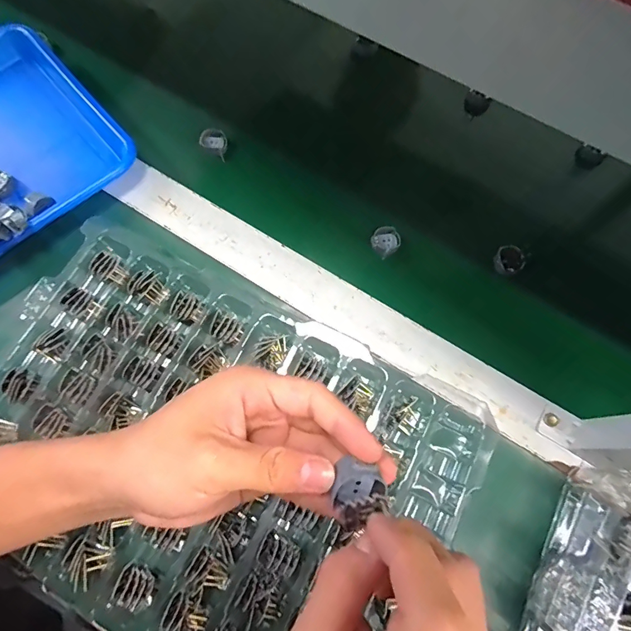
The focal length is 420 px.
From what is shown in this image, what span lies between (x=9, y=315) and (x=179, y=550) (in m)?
0.281

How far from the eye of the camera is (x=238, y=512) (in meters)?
0.323

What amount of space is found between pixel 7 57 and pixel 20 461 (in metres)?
0.492

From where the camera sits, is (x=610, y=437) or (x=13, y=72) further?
(x=13, y=72)

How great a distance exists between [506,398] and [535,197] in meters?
0.574

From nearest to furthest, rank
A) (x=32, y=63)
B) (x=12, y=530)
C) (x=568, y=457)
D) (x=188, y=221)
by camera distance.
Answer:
(x=12, y=530) → (x=568, y=457) → (x=188, y=221) → (x=32, y=63)

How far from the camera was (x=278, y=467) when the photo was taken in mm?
191

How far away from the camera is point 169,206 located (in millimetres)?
434

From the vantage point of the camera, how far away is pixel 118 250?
1.318ft

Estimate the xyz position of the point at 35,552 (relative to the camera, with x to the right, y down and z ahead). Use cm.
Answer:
(-20.9, 17.7, 31.2)

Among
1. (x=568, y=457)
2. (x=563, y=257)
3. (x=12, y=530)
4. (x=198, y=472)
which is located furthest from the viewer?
(x=563, y=257)

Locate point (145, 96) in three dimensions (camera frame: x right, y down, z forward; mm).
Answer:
(-211, -273, 521)

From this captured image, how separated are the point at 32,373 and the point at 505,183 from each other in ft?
2.698

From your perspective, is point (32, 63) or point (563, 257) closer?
point (32, 63)

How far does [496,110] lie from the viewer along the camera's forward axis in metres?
0.755

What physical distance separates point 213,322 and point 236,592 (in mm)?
211

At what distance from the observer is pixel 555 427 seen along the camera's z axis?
1.206 feet

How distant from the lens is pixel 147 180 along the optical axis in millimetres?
446

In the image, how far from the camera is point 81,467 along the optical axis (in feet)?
0.681

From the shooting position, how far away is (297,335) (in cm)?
37.4

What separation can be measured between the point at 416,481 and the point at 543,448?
118mm

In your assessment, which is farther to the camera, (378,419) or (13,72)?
(13,72)

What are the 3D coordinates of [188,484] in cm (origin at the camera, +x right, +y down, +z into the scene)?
(-5.6, 7.5, 18.6)
